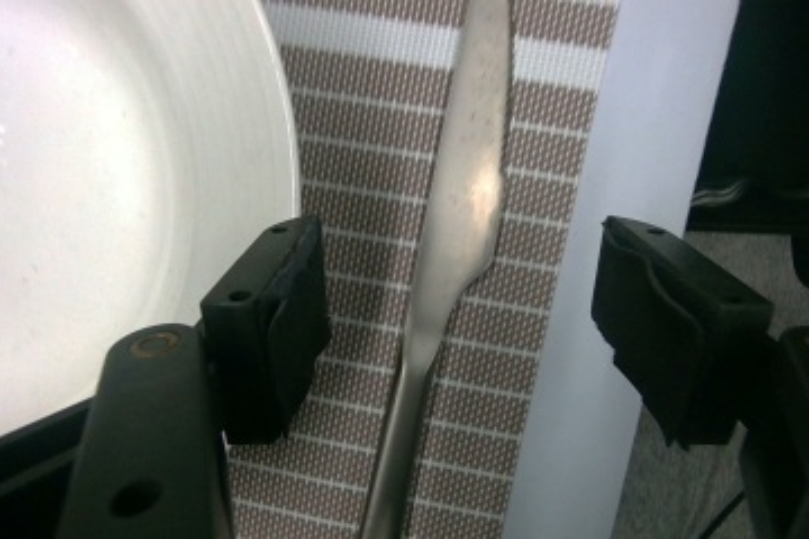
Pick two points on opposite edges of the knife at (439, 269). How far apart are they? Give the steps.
Actual span ≈ 1.7 cm
Opposite edges: (416, 265), (475, 277)
Apparent span = √((475 − 416)² + (277 − 265)²) = 60 px
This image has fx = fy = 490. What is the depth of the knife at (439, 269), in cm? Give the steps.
Depth = focal length × actual span / apparent span = 490 × 1.7 / 60 = 13.9 cm
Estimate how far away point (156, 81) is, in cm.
12.4
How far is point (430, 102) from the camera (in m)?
0.136
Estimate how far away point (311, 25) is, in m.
0.137
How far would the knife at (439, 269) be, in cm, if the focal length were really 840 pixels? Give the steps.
Depth = focal length × actual span / apparent span = 840 × 1.7 / 60 = 23.8 cm
